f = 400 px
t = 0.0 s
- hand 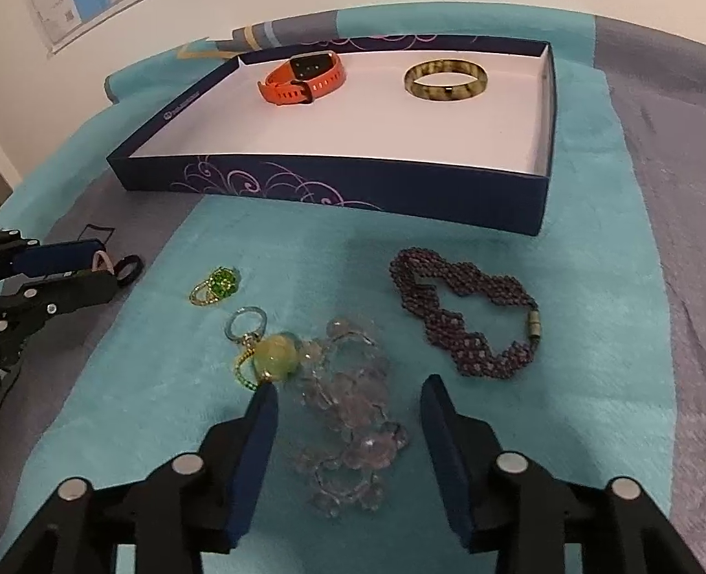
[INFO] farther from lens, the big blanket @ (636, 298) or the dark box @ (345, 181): the dark box
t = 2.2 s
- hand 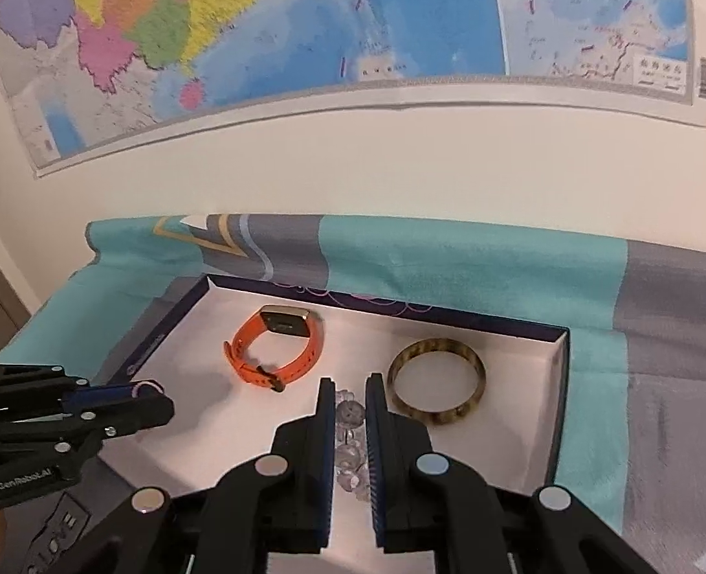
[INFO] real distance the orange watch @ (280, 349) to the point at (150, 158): 29.4 cm
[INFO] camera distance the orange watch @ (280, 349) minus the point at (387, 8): 7.0 cm
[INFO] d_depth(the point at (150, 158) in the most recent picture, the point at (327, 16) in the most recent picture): 16.7 cm
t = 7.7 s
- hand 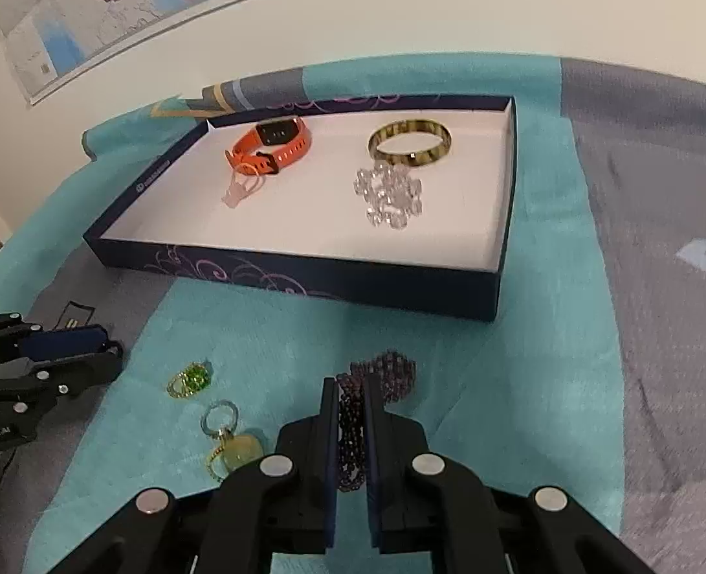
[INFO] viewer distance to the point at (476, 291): 15.8 cm
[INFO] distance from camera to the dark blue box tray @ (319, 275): 18.7 cm
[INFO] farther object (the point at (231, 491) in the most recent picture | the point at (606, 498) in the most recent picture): the point at (606, 498) in the most recent picture
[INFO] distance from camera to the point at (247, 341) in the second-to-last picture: 29.7 cm
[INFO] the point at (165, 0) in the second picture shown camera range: 26.2 cm
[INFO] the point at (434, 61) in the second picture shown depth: 23.5 cm
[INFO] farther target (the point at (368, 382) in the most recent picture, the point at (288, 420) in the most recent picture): the point at (288, 420) in the most recent picture
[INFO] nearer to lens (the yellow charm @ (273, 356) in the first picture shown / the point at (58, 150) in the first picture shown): the yellow charm @ (273, 356) in the first picture shown
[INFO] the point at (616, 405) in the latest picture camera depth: 12.8 cm
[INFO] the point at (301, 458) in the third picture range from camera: 8.4 cm
